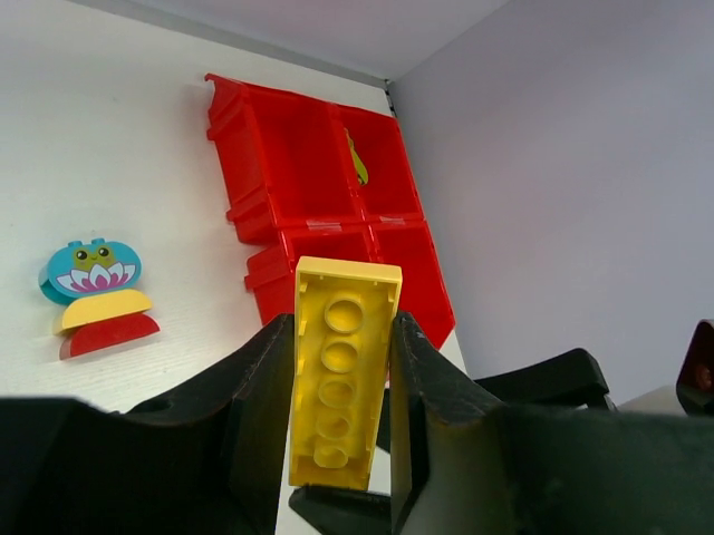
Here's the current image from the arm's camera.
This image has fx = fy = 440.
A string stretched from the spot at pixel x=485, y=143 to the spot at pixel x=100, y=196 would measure 536mm.
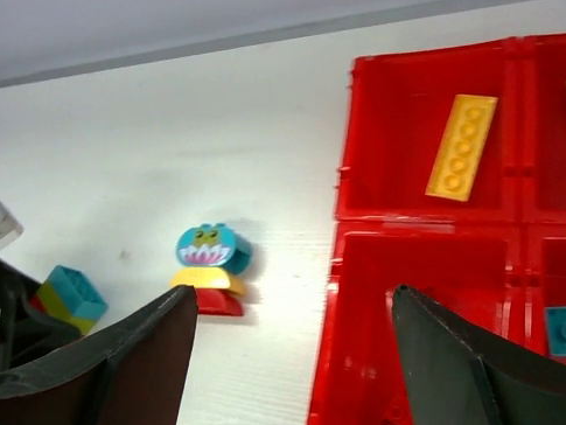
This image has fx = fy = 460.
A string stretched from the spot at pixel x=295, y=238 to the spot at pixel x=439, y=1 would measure 285mm.
